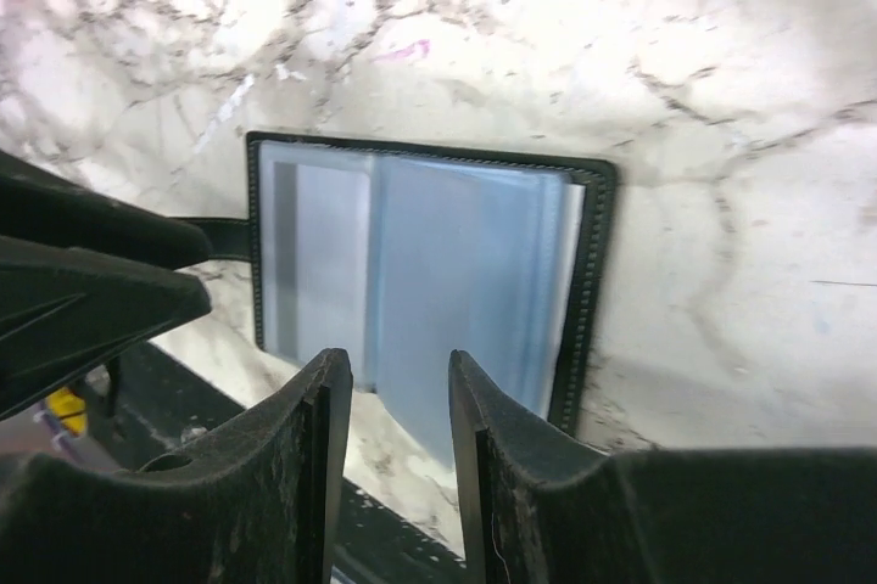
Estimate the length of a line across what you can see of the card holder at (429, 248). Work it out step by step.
Actual size ≈ 11.4 cm
Edge pixels: (408, 431), (433, 148)
Size in pixels = √((433 − 408)² + (431 − 148)²) = 284 px
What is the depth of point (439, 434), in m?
0.212
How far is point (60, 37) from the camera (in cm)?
31.0
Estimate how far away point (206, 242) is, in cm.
19.9
